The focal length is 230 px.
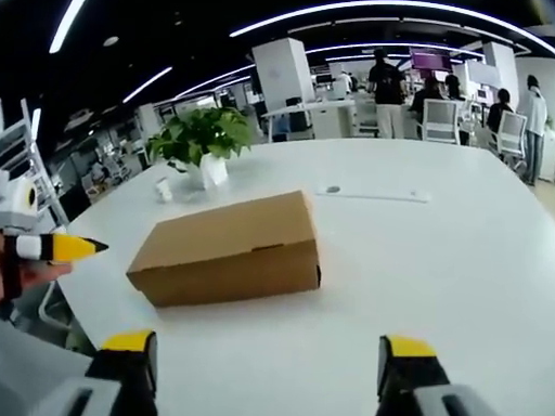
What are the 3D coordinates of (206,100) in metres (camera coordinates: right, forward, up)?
(-1.955, 5.744, 3.104)

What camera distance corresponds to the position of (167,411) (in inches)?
6.61

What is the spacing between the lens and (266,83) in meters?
4.96

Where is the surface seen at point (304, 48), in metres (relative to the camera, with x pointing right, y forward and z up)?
(0.718, 4.800, 4.137)

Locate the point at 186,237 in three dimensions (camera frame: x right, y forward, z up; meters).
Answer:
(-0.144, 0.342, -0.046)

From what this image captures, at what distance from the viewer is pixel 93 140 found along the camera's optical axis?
4424 millimetres

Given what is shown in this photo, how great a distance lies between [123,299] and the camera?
1.194ft

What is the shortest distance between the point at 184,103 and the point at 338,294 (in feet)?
22.51

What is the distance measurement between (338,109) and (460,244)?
3.04 meters

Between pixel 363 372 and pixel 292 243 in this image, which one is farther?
pixel 292 243

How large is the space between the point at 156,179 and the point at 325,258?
120.3 centimetres

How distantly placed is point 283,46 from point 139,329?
226.75 inches

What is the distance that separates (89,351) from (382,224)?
24.33 inches

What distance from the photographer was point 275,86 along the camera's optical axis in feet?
16.14

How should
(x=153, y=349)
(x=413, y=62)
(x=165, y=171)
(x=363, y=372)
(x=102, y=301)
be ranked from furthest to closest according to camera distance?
1. (x=413, y=62)
2. (x=165, y=171)
3. (x=102, y=301)
4. (x=363, y=372)
5. (x=153, y=349)

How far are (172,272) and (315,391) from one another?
0.803 ft

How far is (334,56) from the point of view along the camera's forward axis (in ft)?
17.22

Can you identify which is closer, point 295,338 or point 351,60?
point 295,338

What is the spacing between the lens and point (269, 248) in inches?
10.87

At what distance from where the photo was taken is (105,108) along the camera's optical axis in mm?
4371

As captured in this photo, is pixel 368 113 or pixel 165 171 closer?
pixel 165 171

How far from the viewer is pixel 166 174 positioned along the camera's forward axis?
4.099 ft

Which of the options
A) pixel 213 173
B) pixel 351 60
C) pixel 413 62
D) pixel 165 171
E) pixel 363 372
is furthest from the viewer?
pixel 351 60
